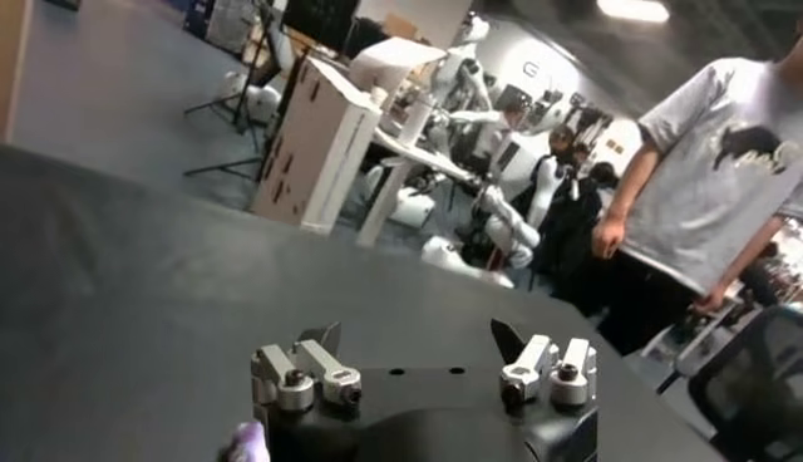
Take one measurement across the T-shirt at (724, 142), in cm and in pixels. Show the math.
Actual size: about 68.5 cm
Edge pixels: (702, 293), (737, 60)
Size in the image = sqrt((737 - 702)^2 + (293 - 60)^2) = 236 px
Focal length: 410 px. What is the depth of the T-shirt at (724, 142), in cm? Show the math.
Distance from the camera = focal length * actual size / size in the image = 410 * 68.5 / 236 = 119.0 cm
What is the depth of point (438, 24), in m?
6.52
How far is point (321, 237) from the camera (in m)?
0.59
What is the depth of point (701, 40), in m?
5.14
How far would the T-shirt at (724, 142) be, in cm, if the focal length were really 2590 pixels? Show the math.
Distance from the camera = focal length * actual size / size in the image = 2590 * 68.5 / 236 = 751.8 cm
